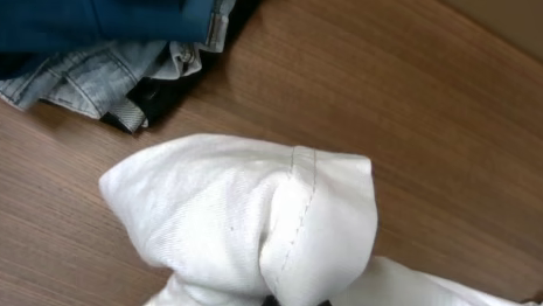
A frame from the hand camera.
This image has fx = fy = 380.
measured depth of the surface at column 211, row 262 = 99 mm
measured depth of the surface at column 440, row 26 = 434 mm
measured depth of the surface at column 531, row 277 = 373 mm
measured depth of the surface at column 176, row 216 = 108 mm
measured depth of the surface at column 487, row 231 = 378 mm
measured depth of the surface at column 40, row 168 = 333 mm
